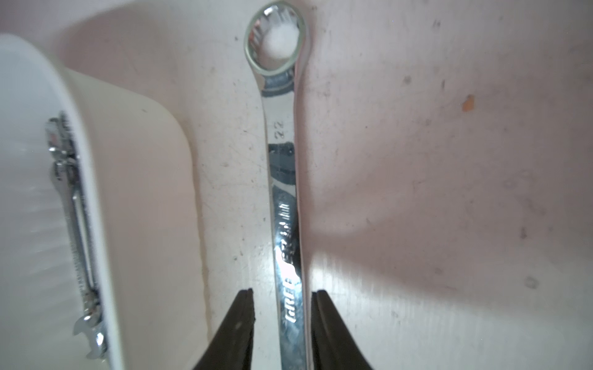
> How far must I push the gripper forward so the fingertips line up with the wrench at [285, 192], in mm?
~40 millimetres
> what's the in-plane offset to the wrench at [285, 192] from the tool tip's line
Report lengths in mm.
3 millimetres left, 32 millimetres up
